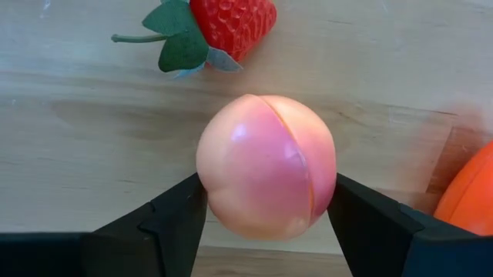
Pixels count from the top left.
**Does the peach-coloured round fruit measure less than 0.88 inches from side to side? (yes/no)**
no

**What's the z-distance of the strawberry from the camera?**
Roughly 2.9 inches.

**Please tell me the depth of the peach-coloured round fruit as seen from the camera.**
Maybe 3.2 inches.

